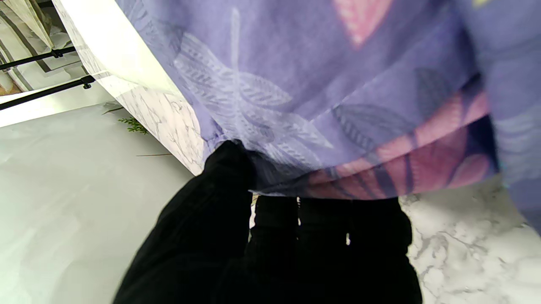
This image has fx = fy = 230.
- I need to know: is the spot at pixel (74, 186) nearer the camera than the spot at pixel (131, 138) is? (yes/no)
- yes
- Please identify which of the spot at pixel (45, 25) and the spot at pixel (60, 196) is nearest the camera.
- the spot at pixel (60, 196)
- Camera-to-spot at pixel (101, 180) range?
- 527 mm
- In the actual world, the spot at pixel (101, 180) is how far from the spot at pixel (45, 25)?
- 1212 mm
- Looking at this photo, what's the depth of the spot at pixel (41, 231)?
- 416 mm
